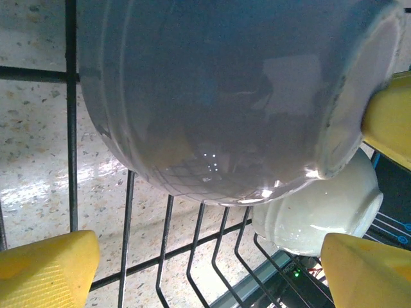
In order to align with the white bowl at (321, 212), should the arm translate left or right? Right, that's it.
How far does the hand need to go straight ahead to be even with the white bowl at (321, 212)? Something like 7 cm.
